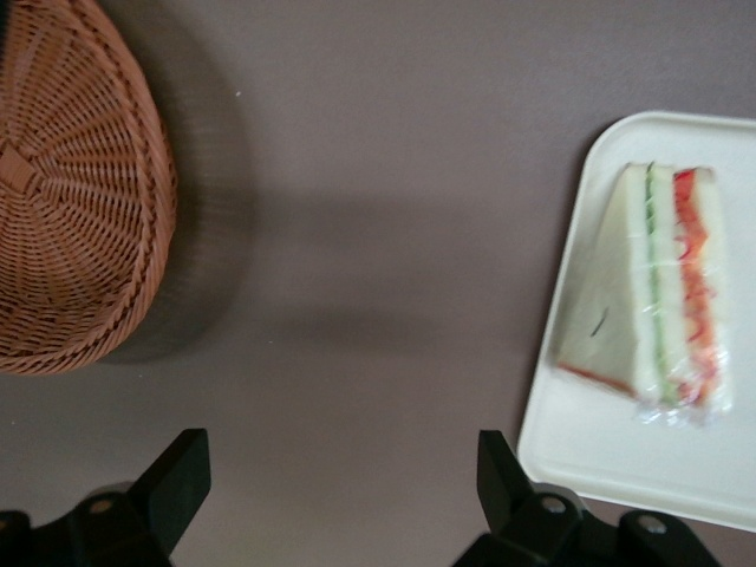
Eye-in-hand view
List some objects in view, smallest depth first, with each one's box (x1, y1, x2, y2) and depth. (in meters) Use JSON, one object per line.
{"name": "wrapped sandwich", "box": [558, 164, 732, 415], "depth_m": 0.221}
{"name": "brown wicker basket", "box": [0, 0, 176, 374], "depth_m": 0.328}
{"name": "white tray", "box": [519, 111, 756, 532], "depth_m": 0.333}

